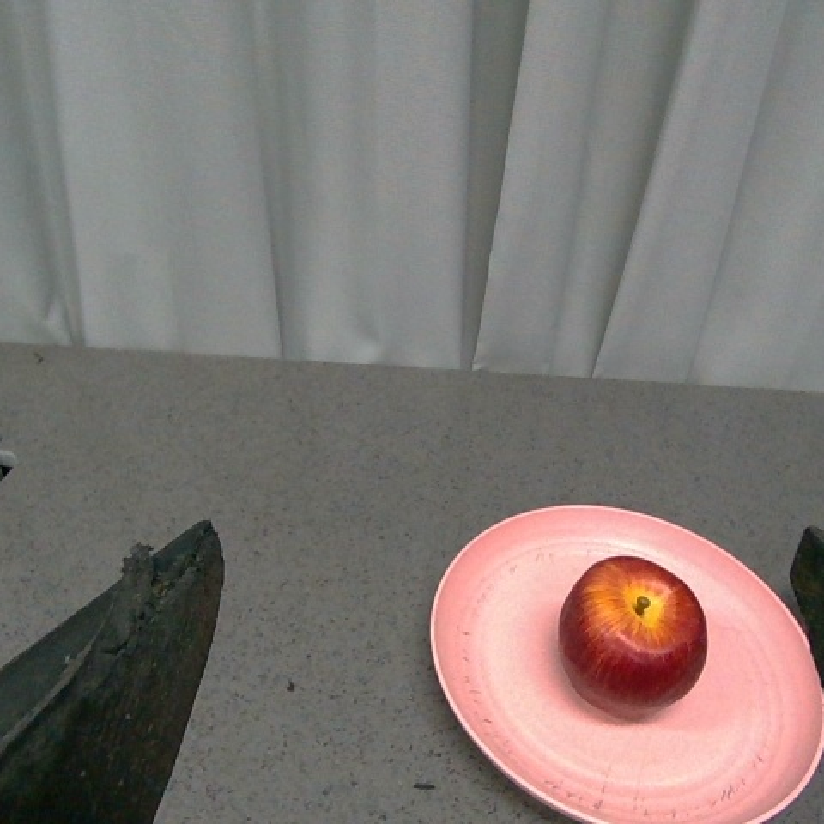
**Please give the horizontal and the vertical move that line up the jaws with the plate near (723, 756). Answer in inches.**
5.6 right / 10.7 down

**What move do the gripper fingers need, in their own frame, to reach the apple in inches?**
3.5 right / 7.7 down / 6.8 forward

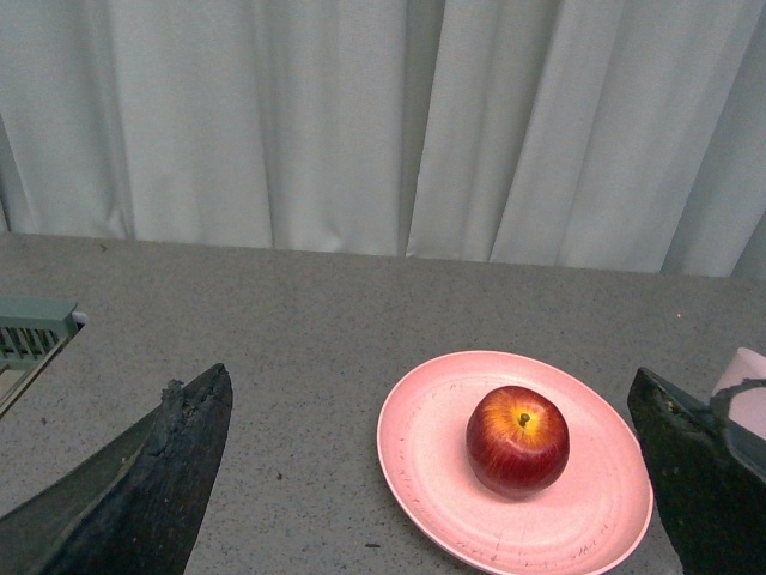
**Please give the horizontal and the vertical move that line up the jaws with the plate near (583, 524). Answer in inches.**
5.7 right / 10.6 down

**What move do the gripper fingers need, in their own frame, to reach the apple in inches?**
3.5 right / 7.7 down / 6.9 forward

